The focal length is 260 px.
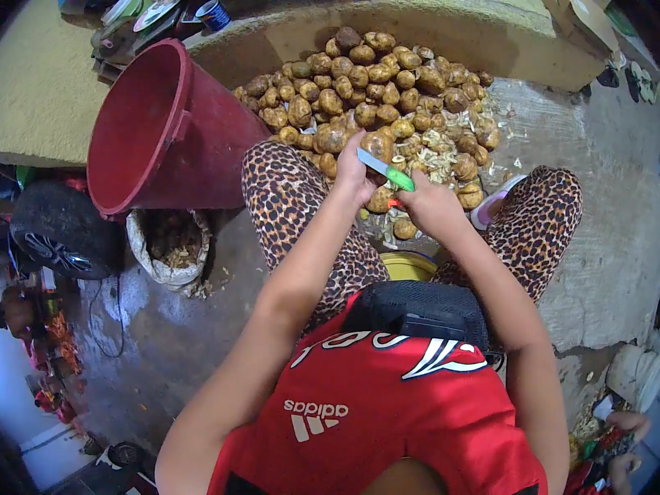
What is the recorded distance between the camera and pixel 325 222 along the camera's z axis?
0.346 meters

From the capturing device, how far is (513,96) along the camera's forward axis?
0.616 meters

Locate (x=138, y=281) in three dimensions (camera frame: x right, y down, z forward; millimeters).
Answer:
(-991, 176, 1034)

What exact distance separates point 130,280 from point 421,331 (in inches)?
56.09

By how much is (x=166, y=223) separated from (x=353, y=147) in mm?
860

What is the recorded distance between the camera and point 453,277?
0.399 m

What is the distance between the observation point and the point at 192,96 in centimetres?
38.6

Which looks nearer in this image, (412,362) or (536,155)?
(412,362)

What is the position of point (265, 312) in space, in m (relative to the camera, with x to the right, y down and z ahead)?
(-0.086, 0.086, 0.322)

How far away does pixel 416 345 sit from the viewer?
24.3 cm

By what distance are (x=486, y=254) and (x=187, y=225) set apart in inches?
36.16

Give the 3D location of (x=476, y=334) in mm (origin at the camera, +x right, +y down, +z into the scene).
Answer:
(190, 114, 277)

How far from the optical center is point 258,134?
0.714 m

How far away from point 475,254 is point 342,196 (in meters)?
0.207

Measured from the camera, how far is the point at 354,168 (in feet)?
1.117

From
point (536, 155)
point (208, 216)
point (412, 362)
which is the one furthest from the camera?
point (208, 216)

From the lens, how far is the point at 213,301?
0.948 meters

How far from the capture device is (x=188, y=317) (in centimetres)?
96.2

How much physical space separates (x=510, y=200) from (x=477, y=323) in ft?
0.808

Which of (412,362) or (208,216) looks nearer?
(412,362)

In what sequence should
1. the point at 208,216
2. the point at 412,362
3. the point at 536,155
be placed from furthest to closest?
the point at 208,216 → the point at 536,155 → the point at 412,362

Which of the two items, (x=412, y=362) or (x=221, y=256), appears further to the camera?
(x=221, y=256)

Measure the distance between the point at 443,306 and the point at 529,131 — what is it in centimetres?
80.2
